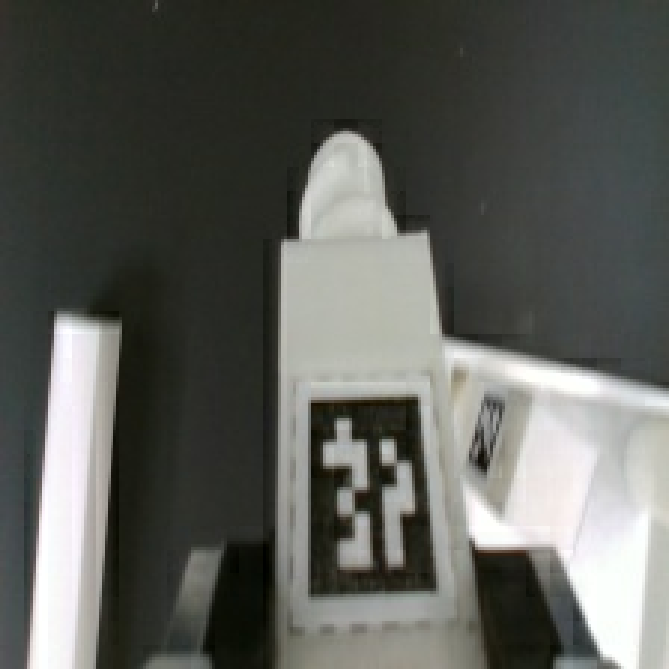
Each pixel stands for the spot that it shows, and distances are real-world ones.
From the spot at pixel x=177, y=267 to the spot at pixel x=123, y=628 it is 11.3 cm.
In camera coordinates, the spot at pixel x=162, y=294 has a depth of 25.4 cm.
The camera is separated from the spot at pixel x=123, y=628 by 25.5 cm.
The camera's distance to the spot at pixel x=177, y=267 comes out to 25.5 cm.
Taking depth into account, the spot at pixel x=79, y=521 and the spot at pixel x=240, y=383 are 8.5 cm apart.
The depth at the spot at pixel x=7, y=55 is 24.4 cm.
